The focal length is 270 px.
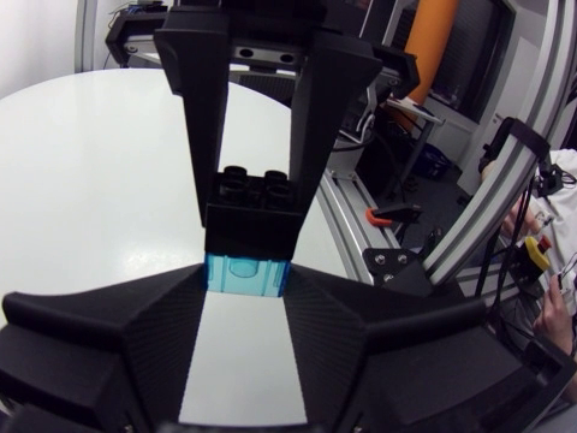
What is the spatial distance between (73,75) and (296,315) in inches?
38.57

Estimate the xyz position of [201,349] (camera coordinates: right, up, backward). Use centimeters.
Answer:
(-7.5, -12.5, -22.3)

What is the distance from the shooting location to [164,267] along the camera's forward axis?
10.66 inches

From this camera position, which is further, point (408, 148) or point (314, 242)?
point (408, 148)

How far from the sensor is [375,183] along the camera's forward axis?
81.42 inches

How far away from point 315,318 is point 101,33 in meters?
1.516

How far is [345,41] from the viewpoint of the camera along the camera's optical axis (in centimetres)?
10.1

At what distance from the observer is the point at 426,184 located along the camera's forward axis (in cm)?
252.6

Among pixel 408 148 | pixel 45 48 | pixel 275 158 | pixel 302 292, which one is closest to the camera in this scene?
pixel 302 292

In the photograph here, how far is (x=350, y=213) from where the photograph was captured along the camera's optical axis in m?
0.385

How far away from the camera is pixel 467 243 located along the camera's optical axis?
0.686 feet

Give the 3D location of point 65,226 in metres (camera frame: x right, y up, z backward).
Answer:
(-0.268, -0.018, -0.251)

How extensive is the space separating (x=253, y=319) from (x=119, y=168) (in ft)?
0.984

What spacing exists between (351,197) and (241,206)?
1.149 ft

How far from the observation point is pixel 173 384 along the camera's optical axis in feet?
0.196

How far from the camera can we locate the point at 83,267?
0.750ft

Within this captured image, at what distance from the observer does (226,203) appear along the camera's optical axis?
0.284 feet

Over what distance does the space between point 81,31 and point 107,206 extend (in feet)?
2.494

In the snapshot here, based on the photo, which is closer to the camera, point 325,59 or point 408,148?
point 325,59

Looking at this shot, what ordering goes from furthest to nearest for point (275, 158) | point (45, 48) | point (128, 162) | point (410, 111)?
point (410, 111), point (45, 48), point (275, 158), point (128, 162)

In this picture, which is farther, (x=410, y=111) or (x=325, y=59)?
(x=410, y=111)

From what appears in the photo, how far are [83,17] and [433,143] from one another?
340.2 centimetres

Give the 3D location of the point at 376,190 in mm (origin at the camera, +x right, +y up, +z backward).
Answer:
(707, 193, -2089)
